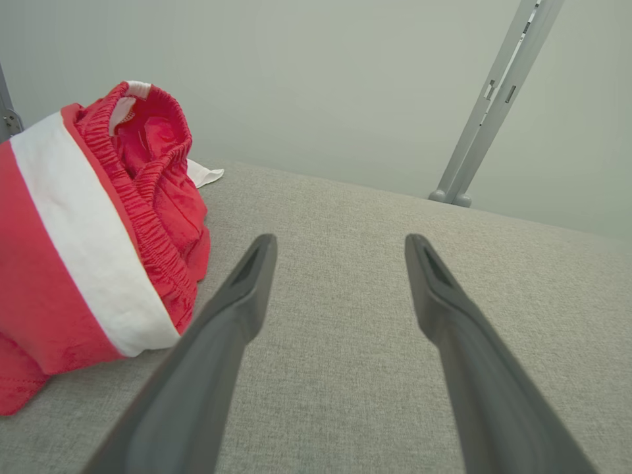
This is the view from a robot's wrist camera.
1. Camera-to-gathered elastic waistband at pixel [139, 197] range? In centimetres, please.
The camera is 19.7 cm from the gathered elastic waistband at pixel [139, 197].
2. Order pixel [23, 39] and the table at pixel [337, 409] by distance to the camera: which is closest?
The table at pixel [337, 409] is in front.
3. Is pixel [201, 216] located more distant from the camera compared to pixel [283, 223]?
no
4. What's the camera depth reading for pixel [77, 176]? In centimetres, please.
The depth is 17.7 cm.
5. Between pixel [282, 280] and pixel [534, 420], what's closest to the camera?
pixel [534, 420]
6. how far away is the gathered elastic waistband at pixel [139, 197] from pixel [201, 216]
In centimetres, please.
roughly 4.8 cm
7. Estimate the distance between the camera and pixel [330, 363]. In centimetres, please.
About 21.7 cm.
